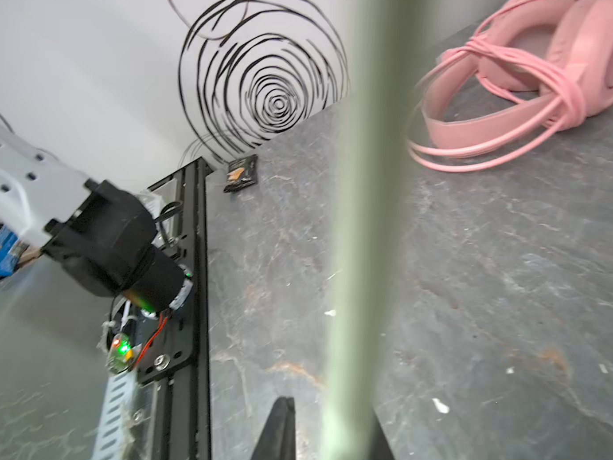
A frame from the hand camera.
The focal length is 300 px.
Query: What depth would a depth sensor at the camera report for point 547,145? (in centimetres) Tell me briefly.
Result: That's 30.5 cm.
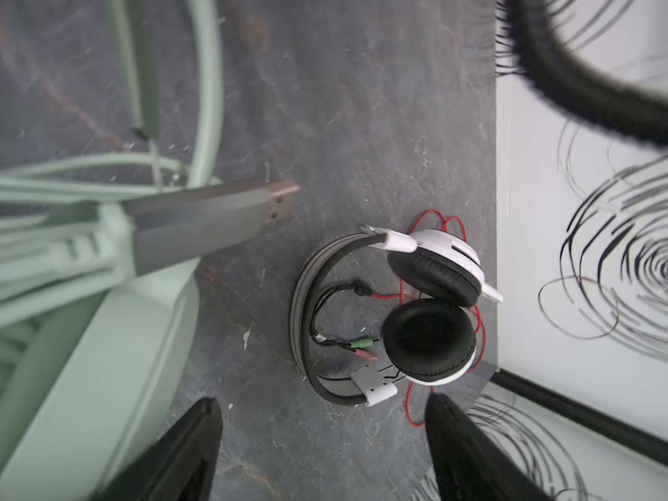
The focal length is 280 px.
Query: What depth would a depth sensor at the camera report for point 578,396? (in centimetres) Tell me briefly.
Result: That's 60.6 cm.
